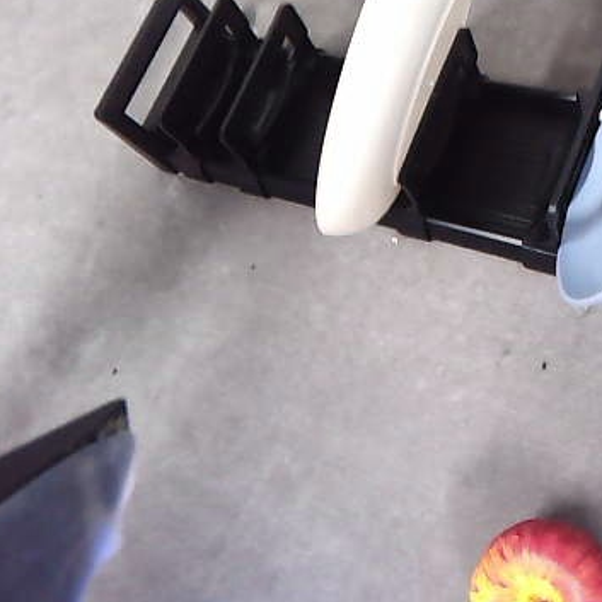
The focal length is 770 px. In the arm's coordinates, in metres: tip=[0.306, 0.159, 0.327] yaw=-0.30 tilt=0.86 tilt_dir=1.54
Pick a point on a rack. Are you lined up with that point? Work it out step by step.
Rack: at (488, 166)
Where the gripper would land, going straight down: (561, 563)
Error right in the picture: about -0.033 m
Error up in the picture: about 0.244 m
Picture right, in the arm's axes = (cos(yaw), sin(yaw)) = (cos(-0.30), sin(-0.30)) = (0.955, -0.296)
Picture up, in the arm's axes = (-sin(yaw), cos(yaw)) = (0.296, 0.955)
Move = error right * picture right + error up * picture up = -0.033 * (0.955, -0.296) + 0.244 * (0.296, 0.955) = (0.041, 0.243) m
New position = tip + move = (0.306, 0.159) + (0.041, 0.243) = (0.347, 0.402) m
Distance to move = sqrt(0.041^2 + 0.243^2) = 0.246 m
Lined up (within 0.02 m)? 0.246 >= 0.02, so no
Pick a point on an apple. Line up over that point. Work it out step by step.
Apple: at (546, 597)
Where the gripper would land, going straight down: (561, 563)
Error right in the picture: about -0.008 m
Error up in the picture: about -0.014 m
Picture right, in the arm's axes = (cos(yaw), sin(yaw)) = (cos(-0.30), sin(-0.30)) = (0.955, -0.296)
Picture up, in the arm's axes = (-sin(yaw), cos(yaw)) = (0.296, 0.955)
Move = error right * picture right + error up * picture up = -0.008 * (0.955, -0.296) + (-0.014) * (0.296, 0.955) = (-0.012, -0.011) m
New position = tip + move = (0.306, 0.159) + (-0.012, -0.011) = (0.294, 0.148) m
Distance to move = sqrt((-0.012)^2 + (-0.011)^2) = 0.016 m
Lined up to begin with (within 0.02 m)? 0.016 < 0.02, so yes
